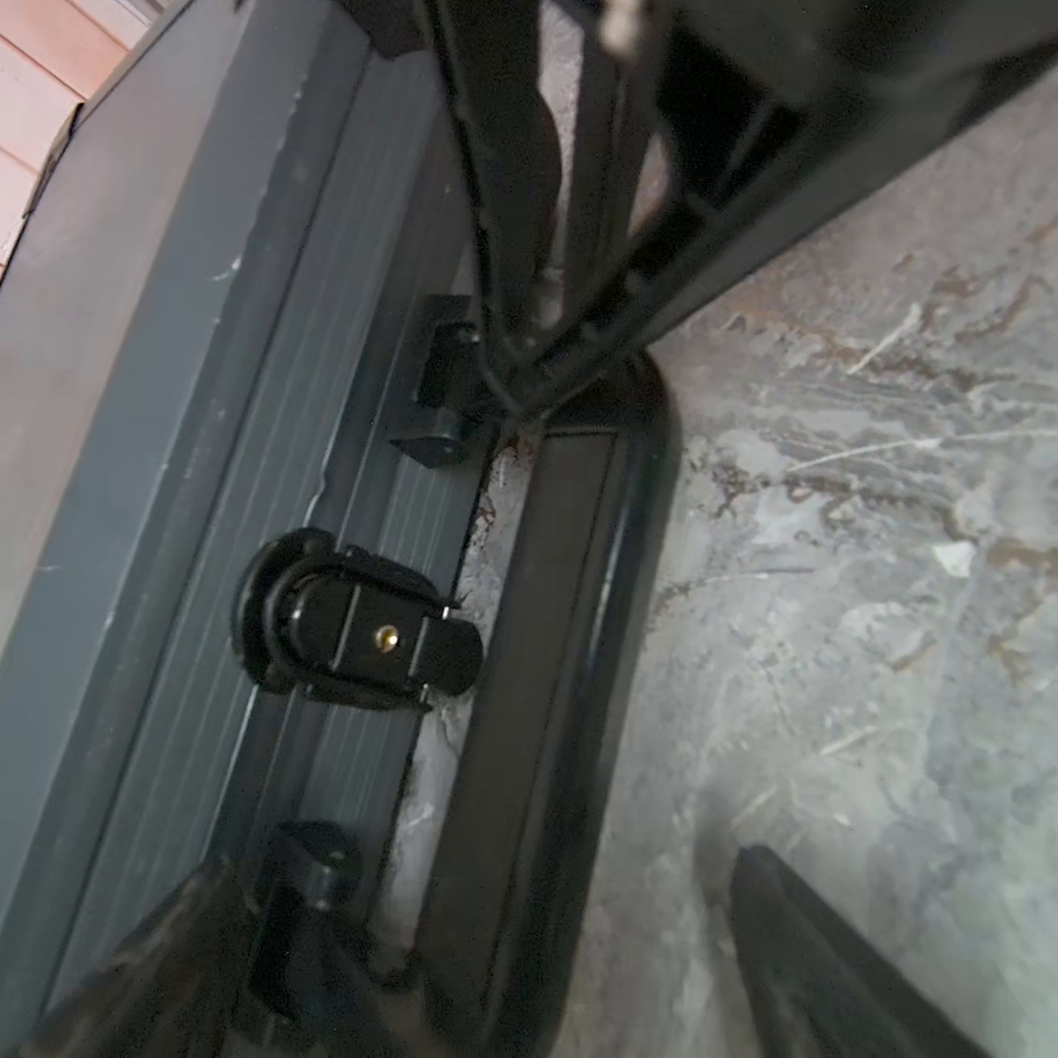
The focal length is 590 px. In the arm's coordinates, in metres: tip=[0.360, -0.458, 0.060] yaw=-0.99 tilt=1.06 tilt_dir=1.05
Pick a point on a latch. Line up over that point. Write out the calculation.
Latch: at (346, 626)
Going straight down, the gripper lands at: (611, 862)
Error right in the image ≈ -0.031 m
Error up in the image ≈ 0.042 m
Image right, in the arm's axes = (cos(yaw), sin(yaw)) = (cos(-0.99), sin(-0.99)) = (0.549, -0.836)
Image up, in the arm's axes = (-sin(yaw), cos(yaw)) = (0.836, 0.549)
Move = error right · image right + error up · image up = -0.031 · (0.549, -0.836) + 0.042 · (0.836, 0.549) = (0.018, 0.049) m
New position = tip + move = (0.360, -0.458) + (0.018, 0.049) = (0.378, -0.409) m
Distance to move = √(0.018² + 0.049²) = 0.052 m
Lined up before moving (within 0.02 m)? 0.052 ≥ 0.02, so no
